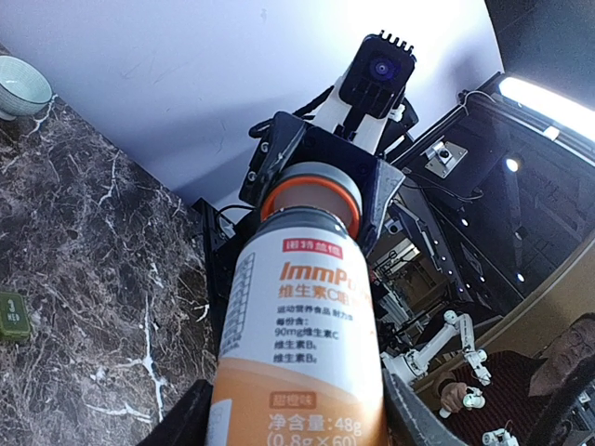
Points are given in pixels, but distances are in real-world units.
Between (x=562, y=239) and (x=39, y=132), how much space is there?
4767 mm

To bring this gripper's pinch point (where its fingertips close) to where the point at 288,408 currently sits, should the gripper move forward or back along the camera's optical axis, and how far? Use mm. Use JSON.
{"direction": "back", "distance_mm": 29}

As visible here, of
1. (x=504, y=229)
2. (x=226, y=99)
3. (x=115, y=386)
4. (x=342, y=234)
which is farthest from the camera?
(x=504, y=229)

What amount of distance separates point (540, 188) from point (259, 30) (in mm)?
4179

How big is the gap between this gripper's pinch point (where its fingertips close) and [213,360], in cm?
35.4

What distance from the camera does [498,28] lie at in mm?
2336

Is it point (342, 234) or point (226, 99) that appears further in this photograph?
point (226, 99)

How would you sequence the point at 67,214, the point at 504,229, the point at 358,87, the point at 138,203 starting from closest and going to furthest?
1. the point at 358,87
2. the point at 67,214
3. the point at 138,203
4. the point at 504,229

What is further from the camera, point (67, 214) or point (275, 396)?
point (67, 214)

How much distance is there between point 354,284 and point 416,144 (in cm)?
82.3

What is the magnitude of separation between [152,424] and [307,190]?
10.87 inches

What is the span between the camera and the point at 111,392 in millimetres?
239

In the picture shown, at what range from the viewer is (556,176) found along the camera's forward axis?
9.353ft

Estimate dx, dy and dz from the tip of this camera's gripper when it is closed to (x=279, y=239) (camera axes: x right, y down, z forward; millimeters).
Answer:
(-6, -49, 15)

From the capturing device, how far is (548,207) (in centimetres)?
315.9

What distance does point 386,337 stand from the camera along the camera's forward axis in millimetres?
3774

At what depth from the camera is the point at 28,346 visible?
19.4 centimetres

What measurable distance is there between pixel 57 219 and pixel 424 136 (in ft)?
2.801

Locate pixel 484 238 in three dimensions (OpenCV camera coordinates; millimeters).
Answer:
(3245, 230, 4632)

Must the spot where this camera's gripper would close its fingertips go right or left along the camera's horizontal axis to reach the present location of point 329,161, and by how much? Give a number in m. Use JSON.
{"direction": "right", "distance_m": 0.024}

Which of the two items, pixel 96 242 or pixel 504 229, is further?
pixel 504 229

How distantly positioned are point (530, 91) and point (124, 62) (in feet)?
2.935

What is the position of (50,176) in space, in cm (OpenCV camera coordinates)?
(-32.1, -6.5, 34.3)

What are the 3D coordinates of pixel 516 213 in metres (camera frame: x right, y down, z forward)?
(3.200, -0.158, 3.723)

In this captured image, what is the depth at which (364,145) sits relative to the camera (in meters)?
0.222

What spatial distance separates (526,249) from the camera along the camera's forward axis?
384.6cm

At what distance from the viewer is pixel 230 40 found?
0.567 metres
